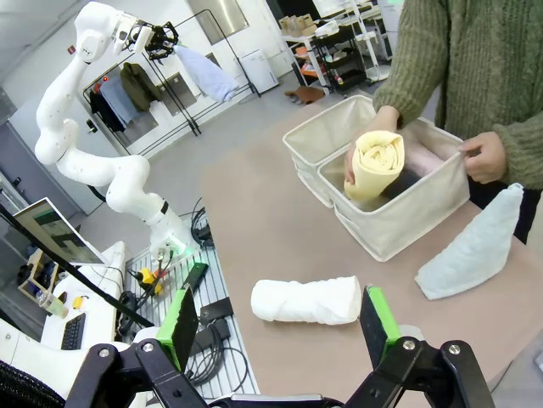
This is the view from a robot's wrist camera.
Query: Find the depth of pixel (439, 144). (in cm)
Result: 62.0
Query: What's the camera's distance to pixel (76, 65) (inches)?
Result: 28.7
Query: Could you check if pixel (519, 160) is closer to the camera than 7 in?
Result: Nope.
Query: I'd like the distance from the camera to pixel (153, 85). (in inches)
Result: 146.7
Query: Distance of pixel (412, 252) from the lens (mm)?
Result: 592
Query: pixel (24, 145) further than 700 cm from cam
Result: Nope.
